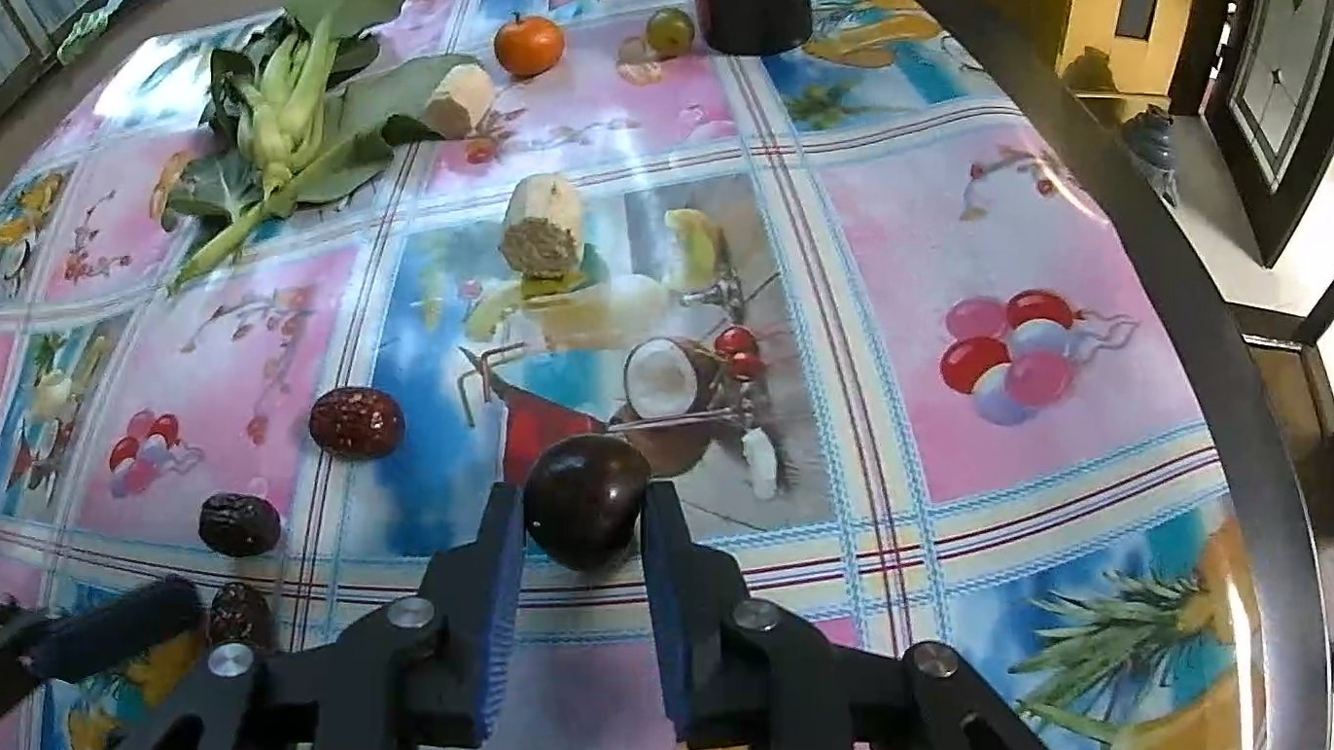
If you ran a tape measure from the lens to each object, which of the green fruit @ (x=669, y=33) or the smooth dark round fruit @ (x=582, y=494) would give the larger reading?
The green fruit

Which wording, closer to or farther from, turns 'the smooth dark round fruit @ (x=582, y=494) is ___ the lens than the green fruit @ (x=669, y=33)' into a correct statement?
Closer to

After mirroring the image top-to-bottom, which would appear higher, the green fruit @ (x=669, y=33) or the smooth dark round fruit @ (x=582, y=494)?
The smooth dark round fruit

